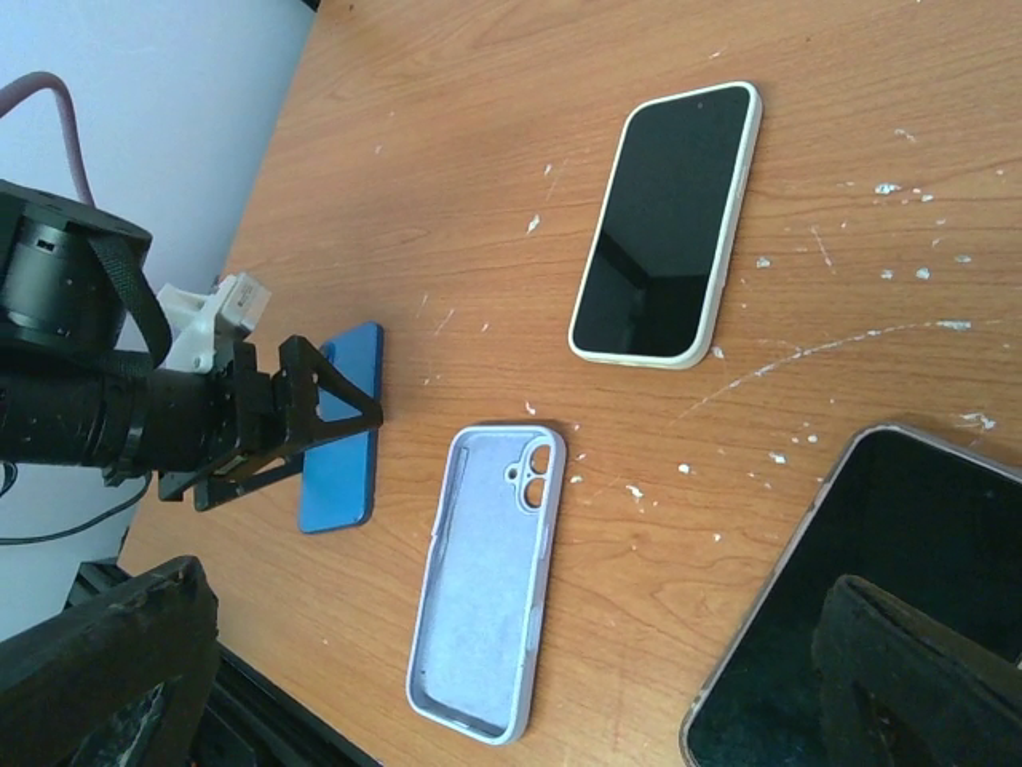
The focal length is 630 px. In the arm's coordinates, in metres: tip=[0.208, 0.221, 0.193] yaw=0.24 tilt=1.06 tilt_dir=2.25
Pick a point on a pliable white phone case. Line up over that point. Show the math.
Pliable white phone case: at (487, 566)
Where the gripper would land: (822, 633)
Gap right in the picture: about -0.156 m
Gap up in the picture: about 0.036 m
Picture right, in the arm's axes = (cos(yaw), sin(yaw)) = (cos(0.24), sin(0.24)) = (0.971, 0.238)
Picture up, in the arm's axes = (-sin(yaw), cos(yaw)) = (-0.238, 0.971)
Move = gap right * picture right + gap up * picture up = -0.156 * (0.971, 0.238) + 0.036 * (-0.238, 0.971) = (-0.160, -0.002) m
Goal = tip + move = (0.208, 0.221) + (-0.160, -0.002) = (0.048, 0.219) m
Length of the move = sqrt((-0.160)^2 + (-0.002)^2) = 0.160 m
Already lined up (within 0.02 m)? 0.160 >= 0.02, so no
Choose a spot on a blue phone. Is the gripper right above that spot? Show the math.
Blue phone: at (339, 475)
Where the gripper would land: (822, 633)
Gap right in the picture: about -0.281 m
Gap up in the picture: about 0.105 m
Picture right, in the arm's axes = (cos(yaw), sin(yaw)) = (cos(0.24), sin(0.24)) = (0.971, 0.238)
Picture up, in the arm's axes = (-sin(yaw), cos(yaw)) = (-0.238, 0.971)
Move = gap right * picture right + gap up * picture up = -0.281 * (0.971, 0.238) + 0.105 * (-0.238, 0.971) = (-0.298, 0.035) m
Goal = tip + move = (0.208, 0.221) + (-0.298, 0.035) = (-0.090, 0.256) m
Length of the move = sqrt((-0.298)^2 + 0.035^2) = 0.300 m
Lined up (within 0.02 m)? 0.300 >= 0.02, so no
